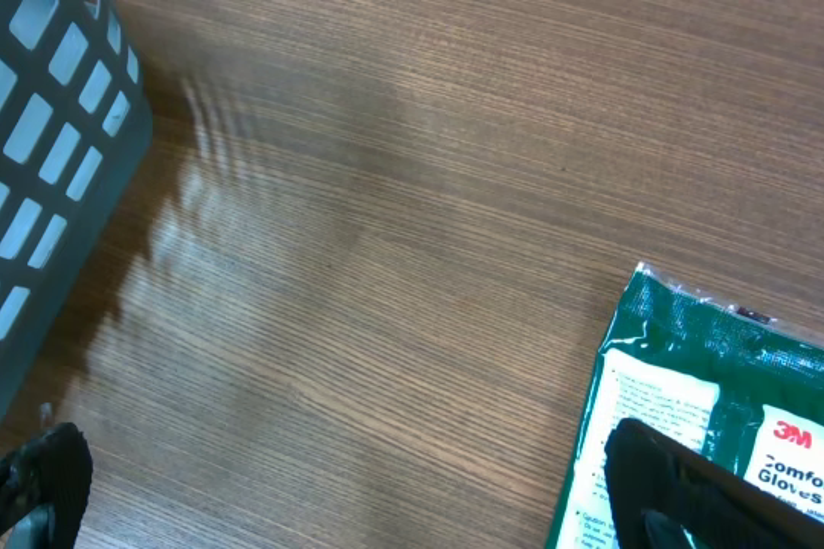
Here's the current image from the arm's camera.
Q1. From the wrist camera view, how far is the grey basket at pixel column 6, row 115 from the fingertips? No need to be exact. Write numbers in words.
A1. one hundred seventy-eight millimetres

Q2. The packet at pixel column 705, row 372, left of the hand or right of it?
A2. right

Q3. Would the packet at pixel column 705, row 372 remain out ahead of the end effector after it moves 280 millimetres forward? True or false?
A3. false

